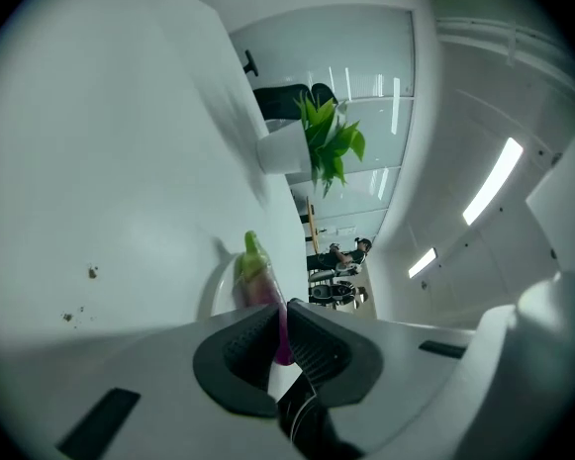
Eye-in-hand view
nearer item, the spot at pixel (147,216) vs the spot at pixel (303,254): The spot at pixel (147,216).
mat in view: No.
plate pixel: (217,290)
